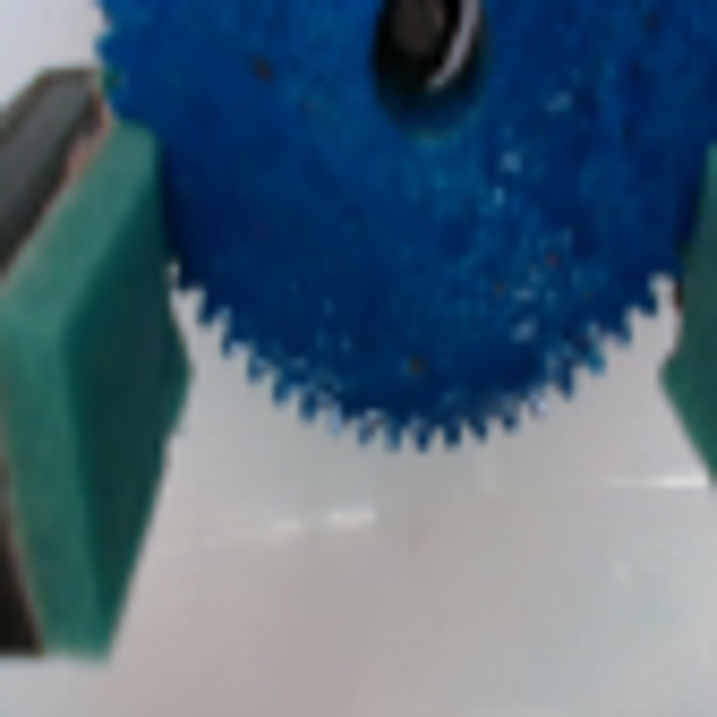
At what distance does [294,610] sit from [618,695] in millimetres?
225

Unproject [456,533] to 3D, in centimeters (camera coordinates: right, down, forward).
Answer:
(4.9, 9.0, 32.7)

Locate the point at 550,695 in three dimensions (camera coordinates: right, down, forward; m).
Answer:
(0.118, 0.211, 0.370)

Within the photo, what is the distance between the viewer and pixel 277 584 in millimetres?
333

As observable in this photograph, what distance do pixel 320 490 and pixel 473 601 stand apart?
0.374 ft

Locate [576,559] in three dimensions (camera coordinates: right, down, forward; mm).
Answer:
(118, 110, 339)

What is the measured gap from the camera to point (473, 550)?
0.332 metres

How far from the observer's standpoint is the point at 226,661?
1.147 feet

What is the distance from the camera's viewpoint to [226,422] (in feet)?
0.973

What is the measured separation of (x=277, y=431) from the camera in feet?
0.982

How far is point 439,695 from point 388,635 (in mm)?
59

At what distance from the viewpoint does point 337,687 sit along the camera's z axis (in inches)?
13.95

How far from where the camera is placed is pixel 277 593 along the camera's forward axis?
1.098 ft

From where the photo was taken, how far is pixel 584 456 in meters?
0.316

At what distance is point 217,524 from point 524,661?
0.201 metres

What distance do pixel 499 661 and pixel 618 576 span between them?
8.7 cm

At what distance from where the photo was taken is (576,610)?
0.352 metres

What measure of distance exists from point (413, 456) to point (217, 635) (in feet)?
0.514
